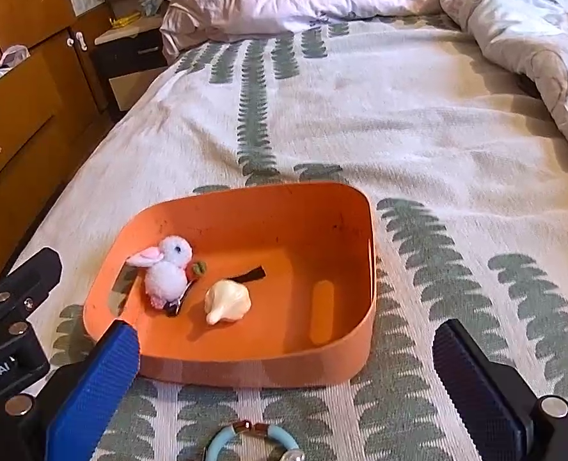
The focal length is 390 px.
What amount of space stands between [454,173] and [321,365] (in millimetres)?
259

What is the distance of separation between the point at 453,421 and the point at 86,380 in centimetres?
20.8

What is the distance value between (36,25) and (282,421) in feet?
5.021

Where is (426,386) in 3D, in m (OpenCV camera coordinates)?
(0.088, 0.098, 0.221)

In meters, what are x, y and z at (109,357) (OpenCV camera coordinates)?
(-0.046, 0.034, 0.093)

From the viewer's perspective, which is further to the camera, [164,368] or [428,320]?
[428,320]

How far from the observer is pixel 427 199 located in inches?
14.10

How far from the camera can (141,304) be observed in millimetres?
318

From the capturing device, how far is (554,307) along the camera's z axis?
0.781 ft

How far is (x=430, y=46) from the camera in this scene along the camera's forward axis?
0.671 meters

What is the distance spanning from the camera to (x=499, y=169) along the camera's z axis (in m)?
0.370

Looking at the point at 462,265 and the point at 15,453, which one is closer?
the point at 15,453

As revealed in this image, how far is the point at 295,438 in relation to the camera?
226mm

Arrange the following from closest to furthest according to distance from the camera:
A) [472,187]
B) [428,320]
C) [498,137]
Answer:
[428,320] < [472,187] < [498,137]

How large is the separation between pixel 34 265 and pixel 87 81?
167.2cm

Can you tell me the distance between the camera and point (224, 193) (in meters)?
0.318

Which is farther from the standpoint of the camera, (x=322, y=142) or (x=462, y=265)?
(x=322, y=142)

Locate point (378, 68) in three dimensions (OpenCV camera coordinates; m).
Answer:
(0.162, -0.278, 0.624)

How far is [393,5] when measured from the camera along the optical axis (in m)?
0.806

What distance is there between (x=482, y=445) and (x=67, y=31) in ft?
5.827

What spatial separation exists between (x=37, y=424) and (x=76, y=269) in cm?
34.1

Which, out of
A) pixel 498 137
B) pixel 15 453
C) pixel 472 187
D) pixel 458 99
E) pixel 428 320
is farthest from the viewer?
pixel 458 99

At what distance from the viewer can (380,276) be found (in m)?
0.295
